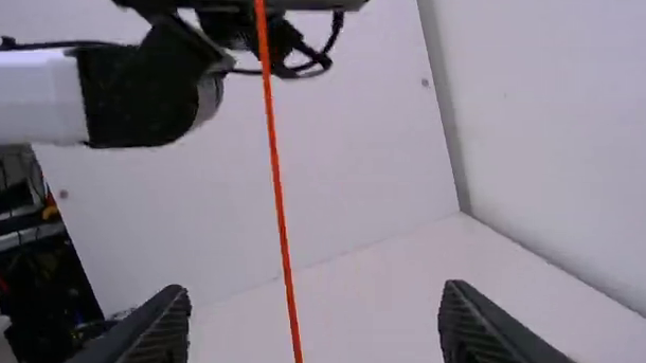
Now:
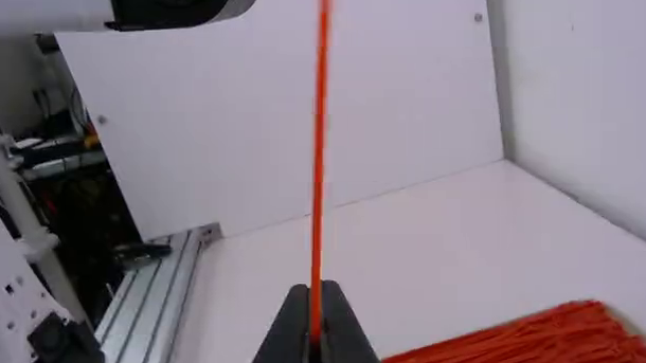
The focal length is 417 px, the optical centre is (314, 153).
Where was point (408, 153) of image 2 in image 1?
[370, 212]
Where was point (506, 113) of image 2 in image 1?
[459, 169]
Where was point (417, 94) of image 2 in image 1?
[375, 155]
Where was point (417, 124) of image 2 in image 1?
[377, 183]
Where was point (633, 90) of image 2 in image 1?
[562, 146]
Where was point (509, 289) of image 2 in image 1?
hidden
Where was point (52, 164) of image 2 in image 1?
[5, 238]
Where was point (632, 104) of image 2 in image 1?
[563, 158]
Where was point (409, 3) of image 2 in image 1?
[361, 73]
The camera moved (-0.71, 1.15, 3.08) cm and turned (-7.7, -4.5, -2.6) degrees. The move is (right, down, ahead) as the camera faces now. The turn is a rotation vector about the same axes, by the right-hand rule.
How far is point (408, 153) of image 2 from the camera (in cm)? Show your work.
Match in image 1: (370, 212)
Lens distortion: small
With the camera's turn undone = (370, 212) rotated by (7.7, 4.5, 2.6) degrees = (402, 159)
Disparity in x = 402 - 408 = -6 px, too small to triangulate
Depth by eye ≈ 85.2 cm
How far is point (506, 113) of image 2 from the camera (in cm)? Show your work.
Match in image 1: (459, 169)
Lens distortion: small
With the camera's turn undone = (459, 169) rotated by (7.7, 4.5, 2.6) degrees = (498, 120)
Disparity in x = 498 - 506 = -8 px, too small to triangulate
Depth by eye ≈ 86.5 cm
